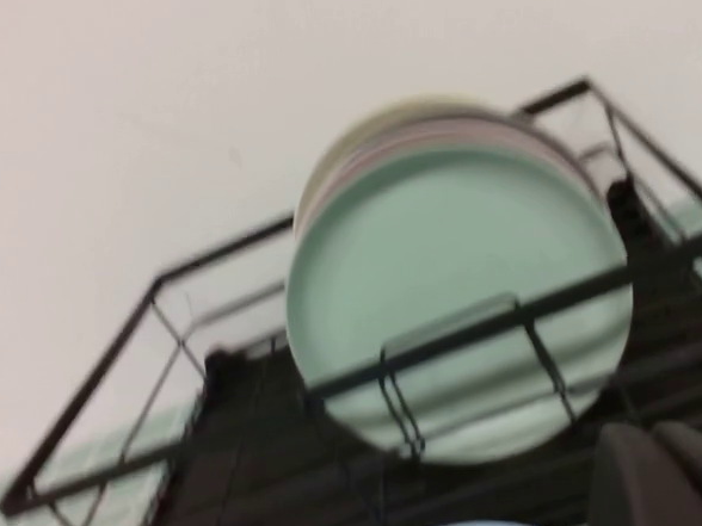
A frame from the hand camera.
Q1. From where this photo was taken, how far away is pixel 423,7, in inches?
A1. 19.3 in

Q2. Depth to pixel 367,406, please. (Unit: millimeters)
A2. 379 mm

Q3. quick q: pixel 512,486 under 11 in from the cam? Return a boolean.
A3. False

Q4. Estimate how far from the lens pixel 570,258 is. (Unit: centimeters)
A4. 35.5 cm

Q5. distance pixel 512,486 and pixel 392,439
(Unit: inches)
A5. 2.7 in

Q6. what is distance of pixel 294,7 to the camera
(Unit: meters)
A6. 0.497 m

